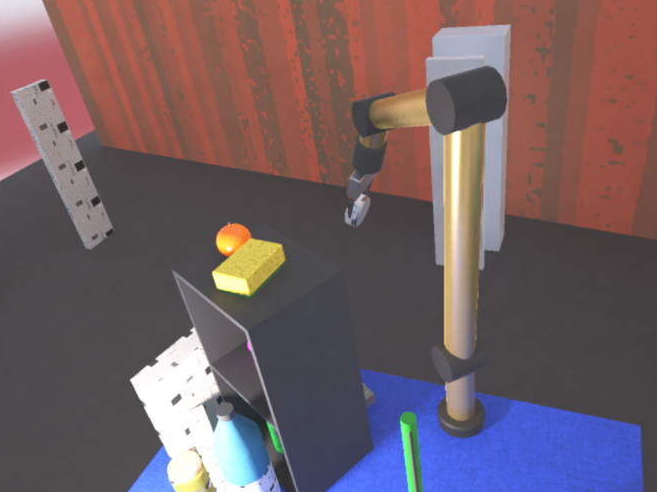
**Which is the more distant of the spot at pixel x=462, y=387 and the spot at pixel x=476, y=227?
A) the spot at pixel x=476, y=227 B) the spot at pixel x=462, y=387**
B

**Is the box at x=204, y=447 more than 200 cm from where the picture was taken?
A) No B) Yes**
A

**Compare the sponge at x=250, y=268 with the jar at x=191, y=481: which one is closer to the camera?
A) the jar B) the sponge**
B

